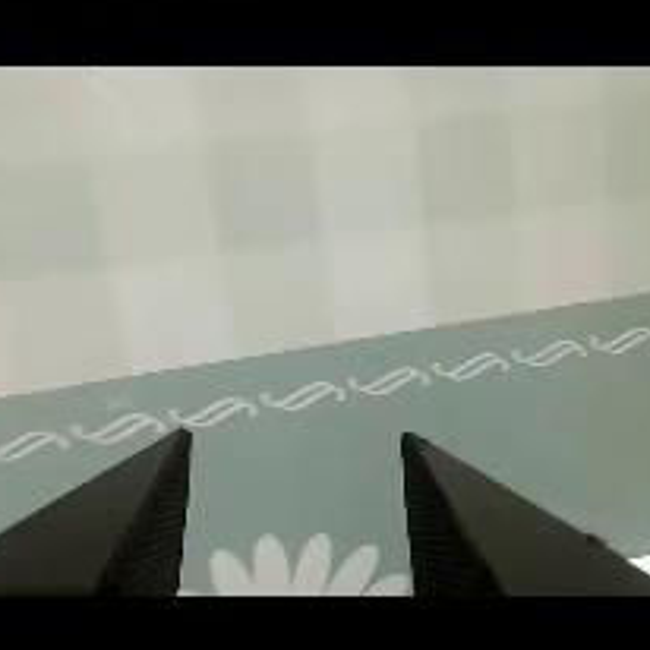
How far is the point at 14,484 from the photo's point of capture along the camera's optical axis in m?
0.27

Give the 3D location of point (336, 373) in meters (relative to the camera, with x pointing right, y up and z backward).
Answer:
(0.004, -0.019, -0.290)

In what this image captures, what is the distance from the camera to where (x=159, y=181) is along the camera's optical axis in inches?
10.38

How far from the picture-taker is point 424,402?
11.86 inches

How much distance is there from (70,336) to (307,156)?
0.11 meters

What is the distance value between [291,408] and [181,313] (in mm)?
55

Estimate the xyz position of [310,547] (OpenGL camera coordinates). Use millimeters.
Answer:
(-6, -89, -299)

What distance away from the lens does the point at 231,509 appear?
28.9 cm

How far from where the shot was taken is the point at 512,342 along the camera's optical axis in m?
0.31

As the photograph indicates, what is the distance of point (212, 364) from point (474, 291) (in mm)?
106

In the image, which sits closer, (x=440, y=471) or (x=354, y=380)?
(x=440, y=471)

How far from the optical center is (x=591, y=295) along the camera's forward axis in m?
0.31

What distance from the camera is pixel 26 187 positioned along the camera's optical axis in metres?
0.25

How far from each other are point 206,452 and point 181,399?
2.3 cm

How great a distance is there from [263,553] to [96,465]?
0.07m

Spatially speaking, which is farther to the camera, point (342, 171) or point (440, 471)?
point (342, 171)

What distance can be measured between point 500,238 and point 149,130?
0.452 feet

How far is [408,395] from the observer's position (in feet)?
0.98

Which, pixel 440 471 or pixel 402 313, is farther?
pixel 402 313

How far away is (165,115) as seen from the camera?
261 mm

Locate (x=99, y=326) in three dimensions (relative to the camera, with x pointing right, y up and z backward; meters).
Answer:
(-0.080, -0.001, -0.266)
